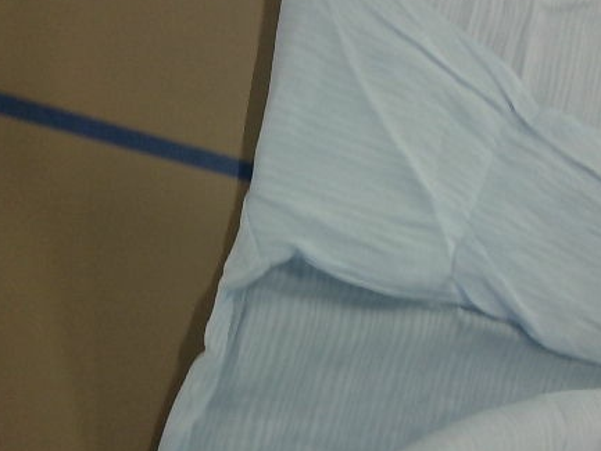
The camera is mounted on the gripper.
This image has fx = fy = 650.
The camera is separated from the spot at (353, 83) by 35.5 cm.
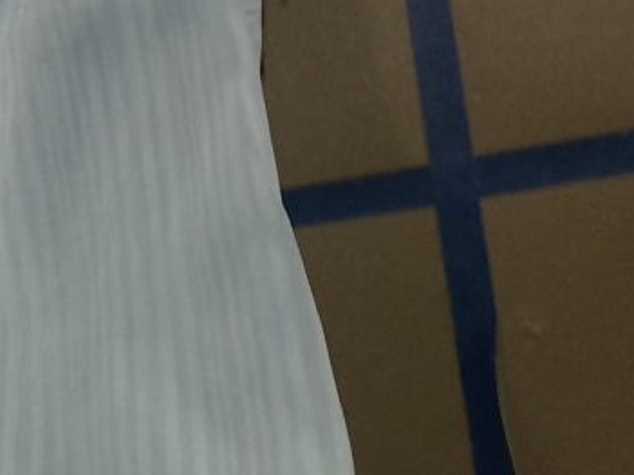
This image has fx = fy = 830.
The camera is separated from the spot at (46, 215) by 20.4 cm.
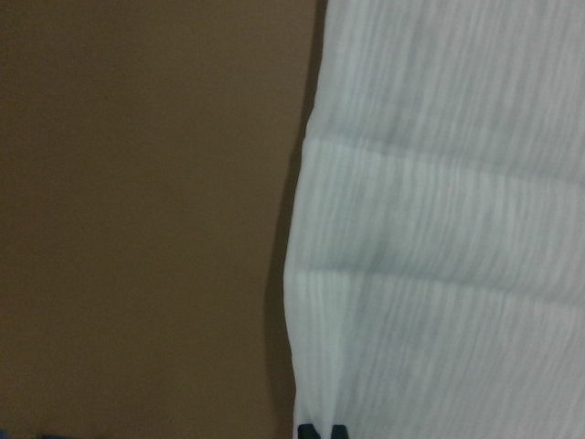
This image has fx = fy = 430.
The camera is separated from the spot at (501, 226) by 14.5 cm.
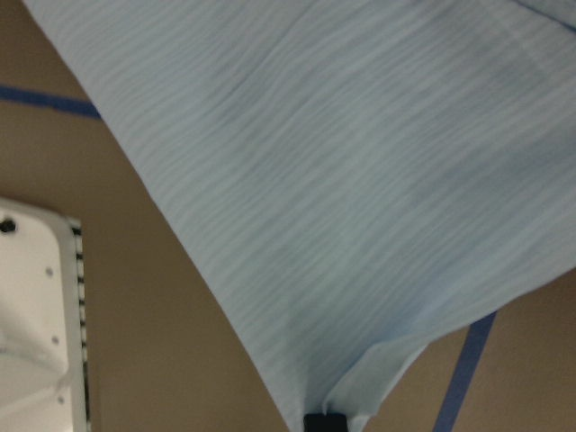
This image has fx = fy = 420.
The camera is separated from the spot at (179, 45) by 22.4 cm.
